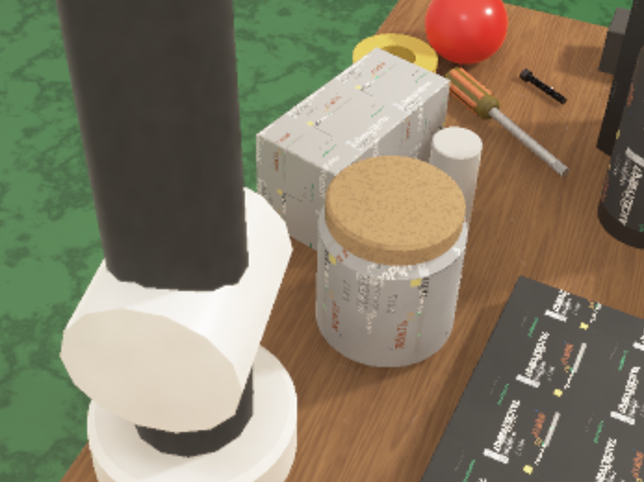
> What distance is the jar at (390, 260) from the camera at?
Around 51.8 centimeters.
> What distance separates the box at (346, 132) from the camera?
Around 61.9 centimeters.
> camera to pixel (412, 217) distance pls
Around 52.8 centimeters.
